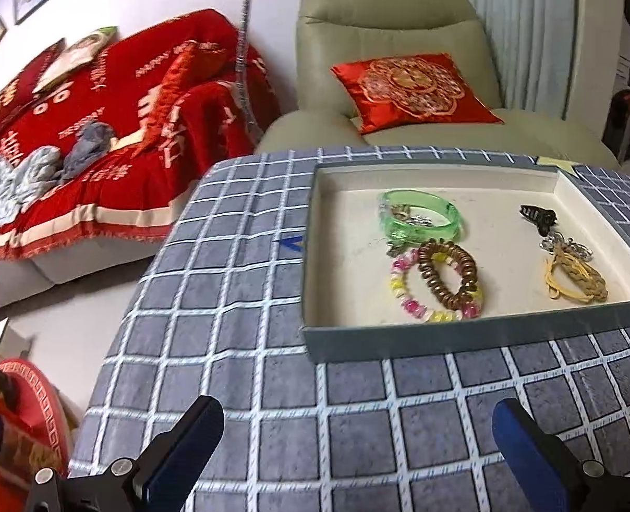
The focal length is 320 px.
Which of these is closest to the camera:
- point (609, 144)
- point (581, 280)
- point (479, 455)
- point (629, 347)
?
point (479, 455)

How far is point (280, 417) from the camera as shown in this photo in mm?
164

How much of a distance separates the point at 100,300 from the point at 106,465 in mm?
1252

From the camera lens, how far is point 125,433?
0.164 meters

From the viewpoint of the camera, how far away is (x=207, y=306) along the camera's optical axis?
24.0cm

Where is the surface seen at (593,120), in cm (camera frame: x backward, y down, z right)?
(-87.7, -63.6, 110.3)

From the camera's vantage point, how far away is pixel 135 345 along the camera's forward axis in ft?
0.712

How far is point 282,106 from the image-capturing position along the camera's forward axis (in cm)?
154.0

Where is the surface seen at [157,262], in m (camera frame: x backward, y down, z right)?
(-0.286, 0.001, -0.152)

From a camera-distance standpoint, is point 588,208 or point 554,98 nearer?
point 588,208

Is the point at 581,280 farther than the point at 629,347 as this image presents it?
Yes

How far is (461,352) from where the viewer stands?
7.02 inches

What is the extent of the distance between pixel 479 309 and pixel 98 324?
1296mm

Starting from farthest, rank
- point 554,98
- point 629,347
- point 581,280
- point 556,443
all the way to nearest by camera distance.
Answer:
point 554,98 → point 581,280 → point 629,347 → point 556,443

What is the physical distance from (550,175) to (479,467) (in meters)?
0.338

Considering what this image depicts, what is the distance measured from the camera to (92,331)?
3.330 feet

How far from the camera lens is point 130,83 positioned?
1.164m

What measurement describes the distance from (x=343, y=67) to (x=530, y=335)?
3.463 ft

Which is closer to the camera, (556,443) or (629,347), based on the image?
(556,443)

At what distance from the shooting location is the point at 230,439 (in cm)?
15.7

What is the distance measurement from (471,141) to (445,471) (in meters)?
0.741

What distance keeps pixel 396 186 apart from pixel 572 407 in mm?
269

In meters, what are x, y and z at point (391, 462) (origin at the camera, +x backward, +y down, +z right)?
(-0.135, 0.104, 0.037)
